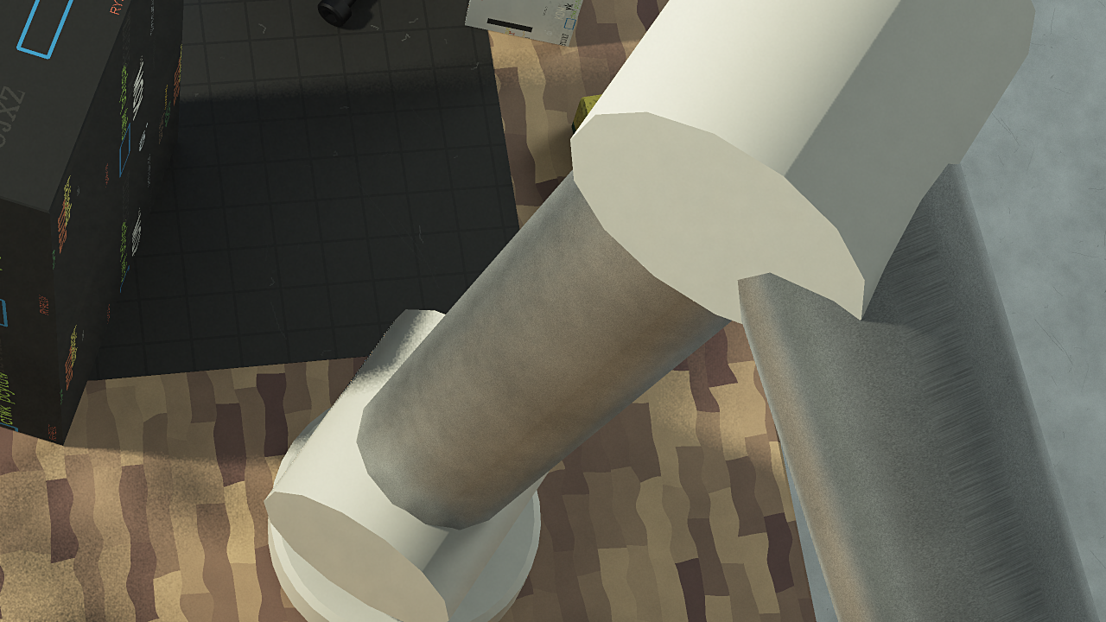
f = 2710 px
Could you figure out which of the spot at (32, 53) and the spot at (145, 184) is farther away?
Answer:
the spot at (145, 184)
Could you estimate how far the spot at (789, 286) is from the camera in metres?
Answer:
around 0.860 metres
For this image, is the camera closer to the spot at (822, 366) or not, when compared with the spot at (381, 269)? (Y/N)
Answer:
Y
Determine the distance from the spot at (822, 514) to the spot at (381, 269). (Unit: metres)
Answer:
around 0.648 metres
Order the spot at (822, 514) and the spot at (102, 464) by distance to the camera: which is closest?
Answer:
the spot at (822, 514)
